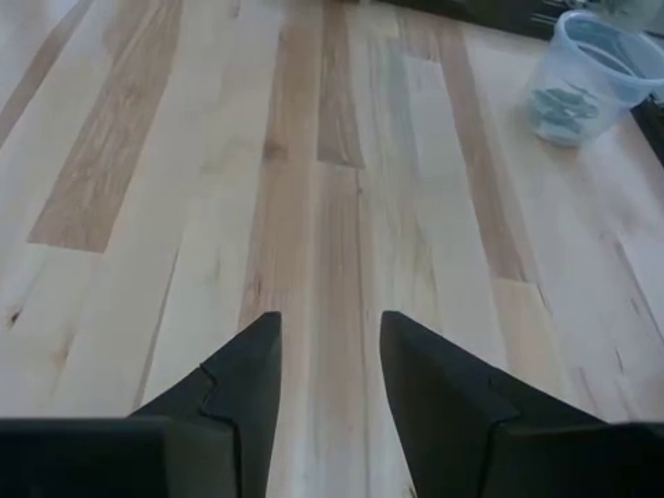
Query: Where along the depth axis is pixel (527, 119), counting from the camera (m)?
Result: roughly 0.469 m
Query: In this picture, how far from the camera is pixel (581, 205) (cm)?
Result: roughly 41.7 cm
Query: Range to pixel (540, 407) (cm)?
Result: roughly 6.5 cm
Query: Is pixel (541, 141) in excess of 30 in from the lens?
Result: no
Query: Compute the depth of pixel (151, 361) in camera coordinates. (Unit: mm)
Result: roughly 238 mm
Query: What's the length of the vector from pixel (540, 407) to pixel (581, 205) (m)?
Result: roughly 0.405 m
